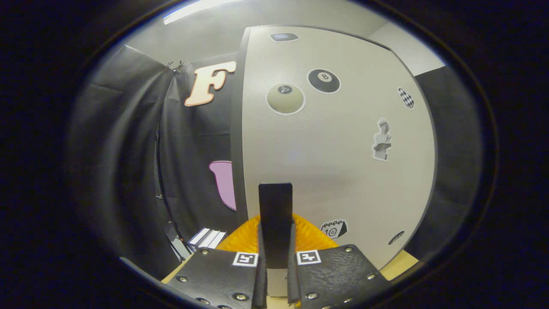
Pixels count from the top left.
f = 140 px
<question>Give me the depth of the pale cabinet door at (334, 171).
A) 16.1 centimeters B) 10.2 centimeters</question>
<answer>A) 16.1 centimeters</answer>
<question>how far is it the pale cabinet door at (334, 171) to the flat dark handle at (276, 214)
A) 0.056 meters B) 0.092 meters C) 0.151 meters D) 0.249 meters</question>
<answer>B) 0.092 meters</answer>
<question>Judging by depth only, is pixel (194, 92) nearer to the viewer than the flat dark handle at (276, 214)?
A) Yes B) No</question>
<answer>B) No</answer>
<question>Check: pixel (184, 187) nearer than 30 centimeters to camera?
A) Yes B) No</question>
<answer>B) No</answer>
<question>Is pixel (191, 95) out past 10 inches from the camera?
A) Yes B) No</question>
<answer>A) Yes</answer>
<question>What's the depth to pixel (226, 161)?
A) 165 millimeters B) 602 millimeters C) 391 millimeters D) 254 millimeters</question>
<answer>B) 602 millimeters</answer>
